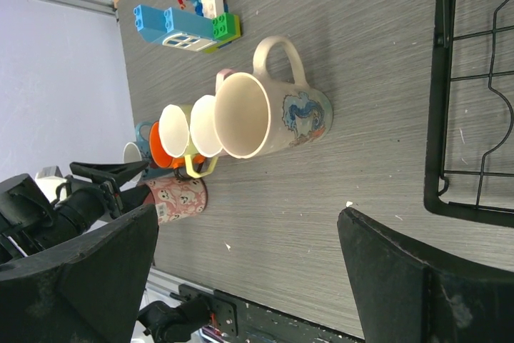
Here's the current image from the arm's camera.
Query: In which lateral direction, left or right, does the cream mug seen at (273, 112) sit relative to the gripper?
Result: right
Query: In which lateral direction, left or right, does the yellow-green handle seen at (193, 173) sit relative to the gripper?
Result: left
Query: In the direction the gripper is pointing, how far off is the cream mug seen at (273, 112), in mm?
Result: 166 mm
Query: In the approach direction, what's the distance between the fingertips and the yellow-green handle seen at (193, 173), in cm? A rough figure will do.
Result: 23 cm
